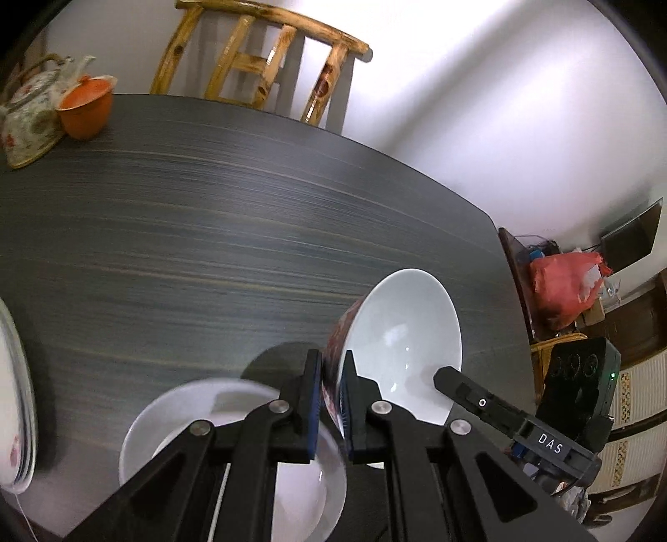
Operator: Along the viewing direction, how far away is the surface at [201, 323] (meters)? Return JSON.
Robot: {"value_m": 0.193}
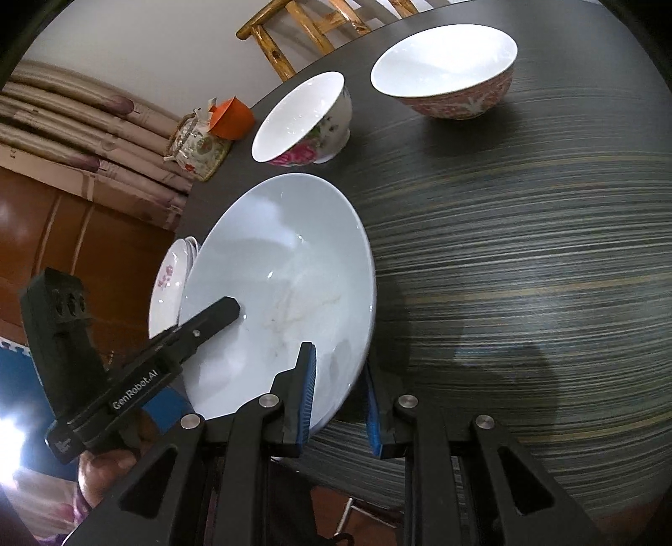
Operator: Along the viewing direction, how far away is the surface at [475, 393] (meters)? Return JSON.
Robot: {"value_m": 0.109}
